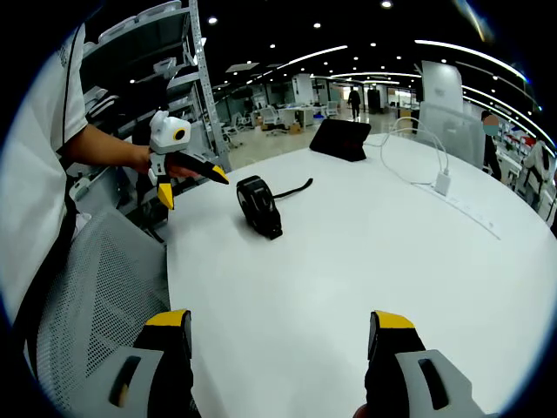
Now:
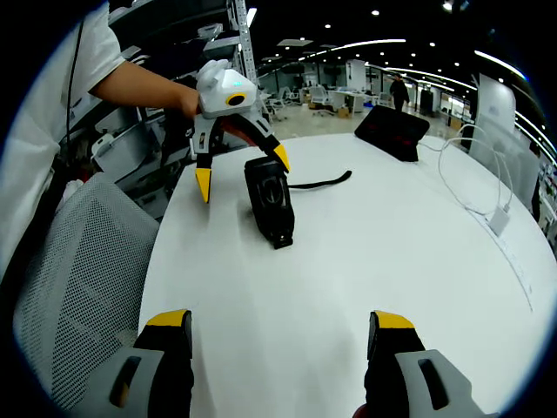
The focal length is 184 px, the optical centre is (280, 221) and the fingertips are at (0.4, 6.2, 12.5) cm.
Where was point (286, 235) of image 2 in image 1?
[277, 229]
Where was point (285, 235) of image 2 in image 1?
[276, 229]
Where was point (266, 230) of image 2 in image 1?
[262, 227]
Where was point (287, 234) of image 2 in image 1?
[277, 228]
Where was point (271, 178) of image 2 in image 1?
[261, 189]
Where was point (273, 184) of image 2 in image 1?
[263, 193]
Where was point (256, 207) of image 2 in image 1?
[250, 214]
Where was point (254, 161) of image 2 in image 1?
[243, 181]
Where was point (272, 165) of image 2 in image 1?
[258, 181]
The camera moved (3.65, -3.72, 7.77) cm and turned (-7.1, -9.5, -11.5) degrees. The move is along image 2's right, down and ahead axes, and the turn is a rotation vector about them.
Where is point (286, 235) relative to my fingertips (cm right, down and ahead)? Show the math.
Same point in image 1: (277, 229)
Lens distortion: small
Corrected for the turn = (277, 229) rotated by (7.1, 9.5, 11.5) degrees = (308, 209)
Shift in y = 209 - 235 = -26 px
Pixels from centre = 209 - 221 = -12 px
Depth = (focal length × move down - pixels from centre × move ahead) / shift = (184 × (-3.72) - (-12) × 7.77) / (-26) = (-684.48 - (-93.24)) / (-26) = -591.24 / (-26) = 22.7 cm
Right of the camera = (x - centre x) × depth / focal length = (286 - 280) × 22.7 / 184 = 0.7 cm
Down from the camera = (y - centre y) × depth / focal length = (235 - 221) × 22.7 / 184 = 1.7 cm
From the fingertips = (right, down, depth) - fingertips = (0.7, 1.7, 22.7) - (0.4, 6.2, 12.5) = (0.3, -4.5, 10.2) cm
Is that point where the fingertips would close? no
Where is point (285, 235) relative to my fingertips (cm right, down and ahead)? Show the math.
Same point in image 1: (276, 229)
Lens distortion: small
Corrected for the turn = (276, 229) rotated by (7.1, 9.5, 11.5) degrees = (307, 208)
Shift in y = 208 - 235 = -27 px
Pixels from centre = 208 - 221 = -13 px
Depth = (focal length × move down - pixels from centre × move ahead) / shift = (184 × (-3.72) - (-13) × 7.77) / (-27) = (-684.48 - (-101.01)) / (-27) = -583.47 / (-27) = 21.6 cm
Right of the camera = (x - centre x) × depth / focal length = (285 - 280) × 21.6 / 184 = 0.6 cm
Down from the camera = (y - centre y) × depth / focal length = (235 - 221) × 21.6 / 184 = 1.6 cm
From the fingertips = (right, down, depth) - fingertips = (0.6, 1.6, 21.6) - (0.4, 6.2, 12.5) = (0.2, -4.6, 9.1) cm
Is that point where the fingertips would close? no
